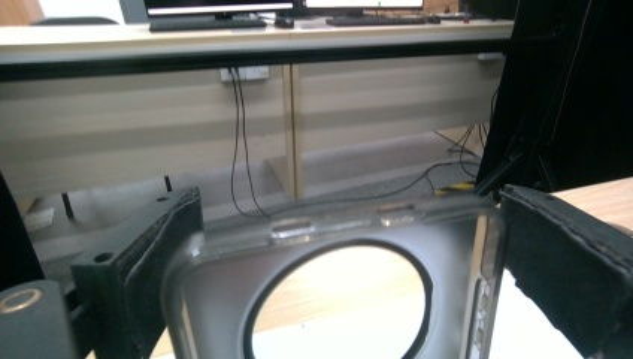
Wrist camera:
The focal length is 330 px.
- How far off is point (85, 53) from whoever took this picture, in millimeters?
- 749mm
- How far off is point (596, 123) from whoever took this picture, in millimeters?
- 1209mm
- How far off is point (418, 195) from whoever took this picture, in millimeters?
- 1614mm
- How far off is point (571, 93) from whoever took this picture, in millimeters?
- 1168mm
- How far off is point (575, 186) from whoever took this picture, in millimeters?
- 1294mm
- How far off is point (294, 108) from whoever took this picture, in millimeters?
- 1333mm
